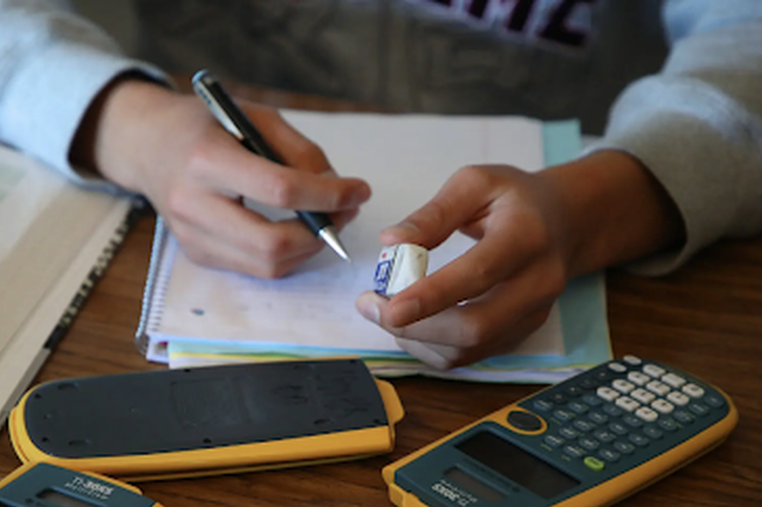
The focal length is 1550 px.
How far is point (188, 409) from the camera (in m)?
0.725
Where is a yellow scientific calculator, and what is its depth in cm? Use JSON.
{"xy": [562, 453], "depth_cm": 70.3}
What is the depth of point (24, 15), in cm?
95.7
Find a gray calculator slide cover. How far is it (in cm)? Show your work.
Location: (203, 409)
Opposite edges: (24, 418), (378, 393)
Size in pixels = sqrt((378 - 24)**2 + (418 - 393)**2) = 355 px
Physical size ~ 16.6 cm
Depth = focal length * physical size / size in pixels = 1550 * 16.6 / 355 = 72.5 cm
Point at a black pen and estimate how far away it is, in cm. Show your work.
Location: (257, 147)
Opposite edges: (197, 74), (347, 257)
Size in pixels = sqrt((347 - 197)**2 + (257 - 74)**2) = 237 px
Physical size ~ 13.0 cm
Depth = focal length * physical size / size in pixels = 1550 * 13.0 / 237 = 85.0 cm
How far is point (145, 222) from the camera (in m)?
0.899
